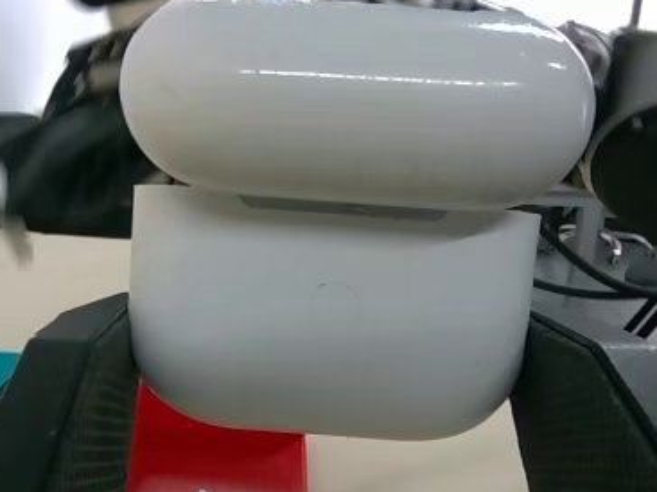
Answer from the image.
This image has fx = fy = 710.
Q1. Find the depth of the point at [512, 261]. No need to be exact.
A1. 9 cm from the camera.

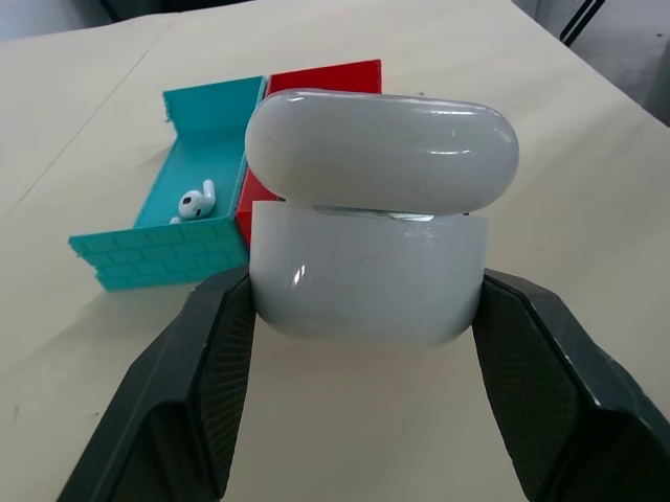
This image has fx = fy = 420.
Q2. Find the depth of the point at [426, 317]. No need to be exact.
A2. 8 cm from the camera.

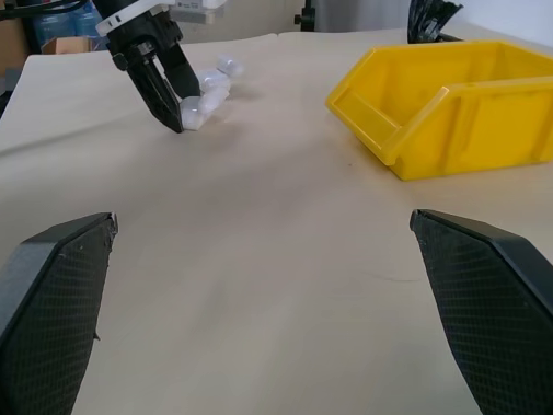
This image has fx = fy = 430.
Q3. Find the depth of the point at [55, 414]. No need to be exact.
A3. 7 cm from the camera.

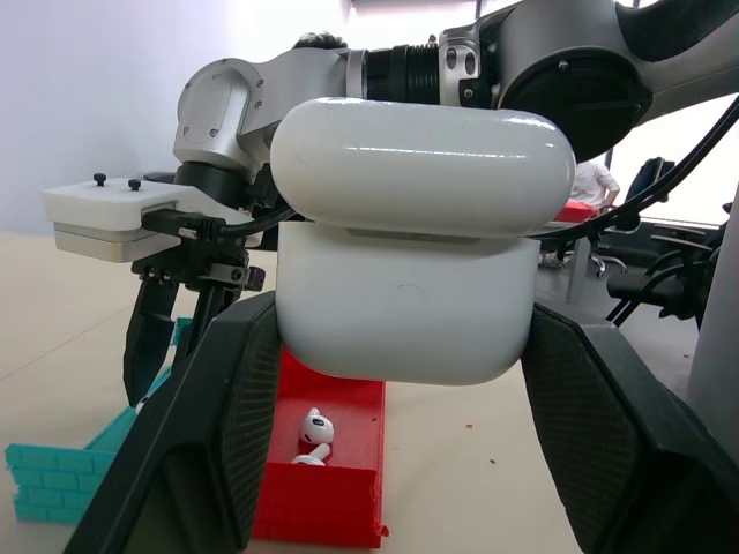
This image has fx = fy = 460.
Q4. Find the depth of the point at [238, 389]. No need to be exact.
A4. 7 cm from the camera.

